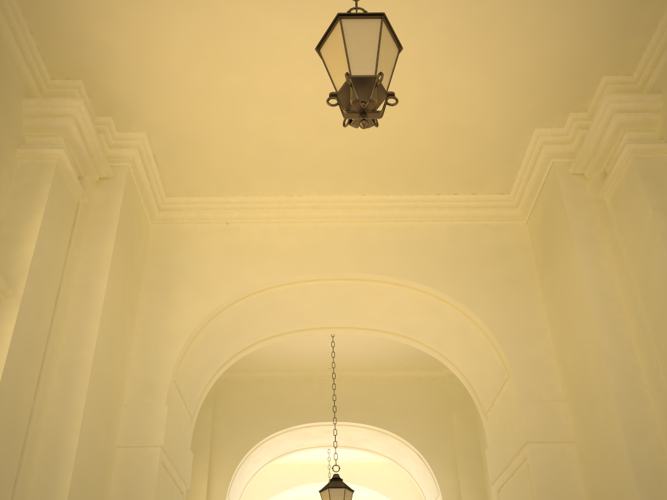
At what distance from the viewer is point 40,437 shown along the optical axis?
499 cm

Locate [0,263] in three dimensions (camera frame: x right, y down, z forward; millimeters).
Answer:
(-2684, 106, 5119)

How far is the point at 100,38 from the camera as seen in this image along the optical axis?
236 inches

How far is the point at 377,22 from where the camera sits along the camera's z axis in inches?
146

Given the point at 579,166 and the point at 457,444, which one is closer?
the point at 579,166

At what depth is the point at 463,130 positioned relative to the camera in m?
6.97

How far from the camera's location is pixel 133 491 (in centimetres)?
572

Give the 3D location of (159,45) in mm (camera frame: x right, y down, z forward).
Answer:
(-1576, -1831, 6068)

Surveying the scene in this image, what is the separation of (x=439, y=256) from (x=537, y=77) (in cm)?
211

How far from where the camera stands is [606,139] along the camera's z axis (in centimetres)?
629

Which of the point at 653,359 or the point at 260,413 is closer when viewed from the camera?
the point at 653,359

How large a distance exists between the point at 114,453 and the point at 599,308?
476 centimetres

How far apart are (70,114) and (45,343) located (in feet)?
6.97

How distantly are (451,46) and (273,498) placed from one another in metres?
12.3

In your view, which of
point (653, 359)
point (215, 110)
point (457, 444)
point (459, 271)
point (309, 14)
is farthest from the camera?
point (457, 444)

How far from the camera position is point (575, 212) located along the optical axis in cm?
655

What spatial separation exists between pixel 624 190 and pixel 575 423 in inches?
88.4

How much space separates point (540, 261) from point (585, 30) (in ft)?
7.77

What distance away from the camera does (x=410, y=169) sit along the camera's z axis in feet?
24.3

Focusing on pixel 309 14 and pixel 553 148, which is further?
pixel 553 148

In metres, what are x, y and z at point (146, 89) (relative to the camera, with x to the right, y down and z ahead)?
(-1.82, -1.54, 6.44)

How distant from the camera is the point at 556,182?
6.86 meters

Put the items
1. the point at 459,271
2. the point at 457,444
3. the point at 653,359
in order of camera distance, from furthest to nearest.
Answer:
the point at 457,444 > the point at 459,271 > the point at 653,359
